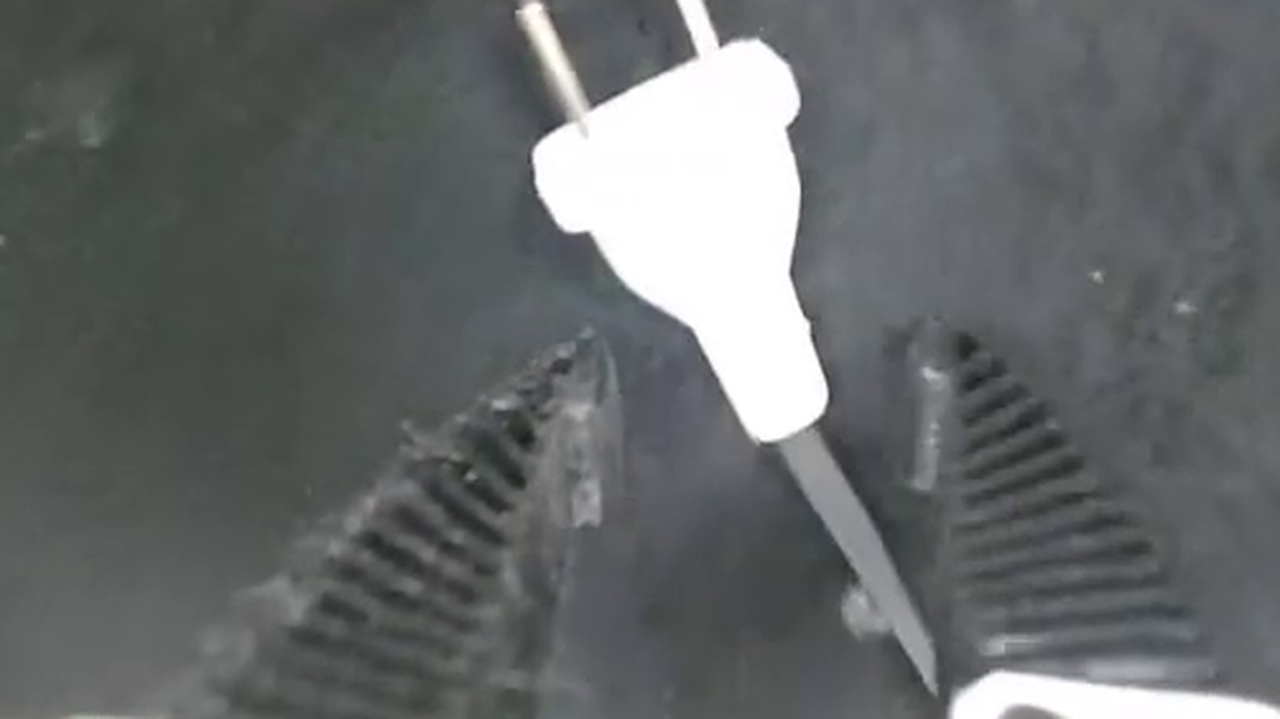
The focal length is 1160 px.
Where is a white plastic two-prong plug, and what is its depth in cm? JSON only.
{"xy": [676, 172], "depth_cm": 11.3}
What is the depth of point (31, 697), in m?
0.14
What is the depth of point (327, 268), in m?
0.12
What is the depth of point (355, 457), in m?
0.13
